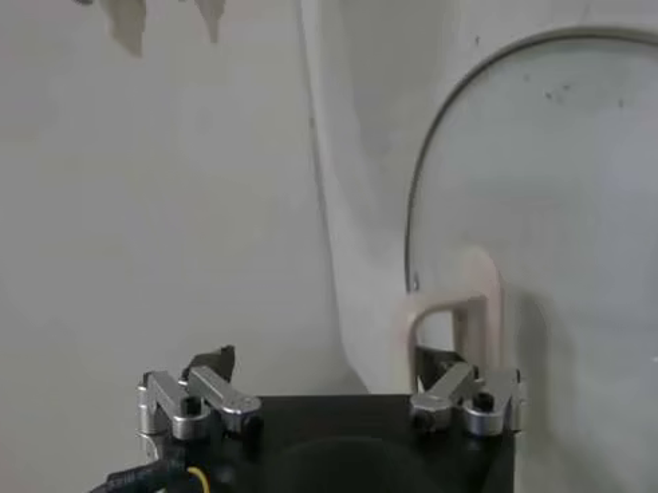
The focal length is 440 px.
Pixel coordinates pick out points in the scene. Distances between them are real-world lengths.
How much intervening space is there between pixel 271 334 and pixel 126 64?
42.6cm

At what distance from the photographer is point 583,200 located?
18.2 cm

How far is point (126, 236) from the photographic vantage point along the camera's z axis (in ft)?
1.951

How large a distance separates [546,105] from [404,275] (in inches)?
8.19

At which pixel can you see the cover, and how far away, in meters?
(591, 201), 0.178 meters

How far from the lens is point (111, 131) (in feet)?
1.875

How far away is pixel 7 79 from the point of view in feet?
1.748

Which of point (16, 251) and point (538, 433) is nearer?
point (538, 433)

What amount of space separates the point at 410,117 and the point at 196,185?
377mm

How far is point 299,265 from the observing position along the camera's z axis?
659 millimetres

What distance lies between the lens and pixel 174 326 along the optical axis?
24.71 inches

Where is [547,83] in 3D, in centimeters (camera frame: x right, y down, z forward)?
(9.1, -6.8, 19.1)

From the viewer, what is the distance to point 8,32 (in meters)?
0.526

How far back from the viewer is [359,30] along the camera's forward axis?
39.0 cm

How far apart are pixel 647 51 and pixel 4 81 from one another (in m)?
0.661

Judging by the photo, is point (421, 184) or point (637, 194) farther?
point (421, 184)

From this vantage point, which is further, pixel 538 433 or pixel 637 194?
pixel 538 433

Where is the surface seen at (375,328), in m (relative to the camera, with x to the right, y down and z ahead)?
(0.050, 0.091, 0.490)
